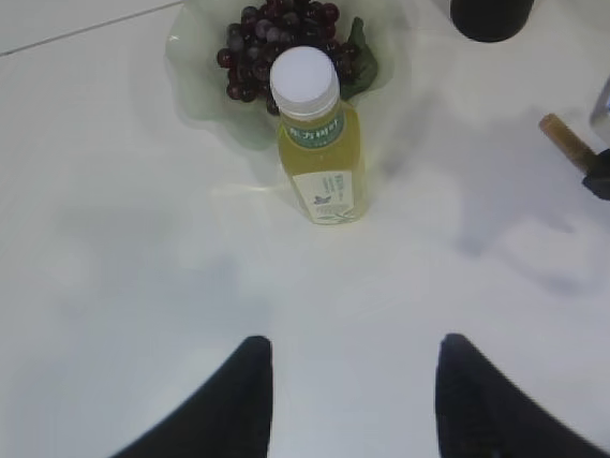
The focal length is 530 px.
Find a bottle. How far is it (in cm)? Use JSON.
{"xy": [320, 145], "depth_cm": 35.6}
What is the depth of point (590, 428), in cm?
43.0
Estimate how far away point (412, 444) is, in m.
0.44
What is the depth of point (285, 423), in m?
0.45
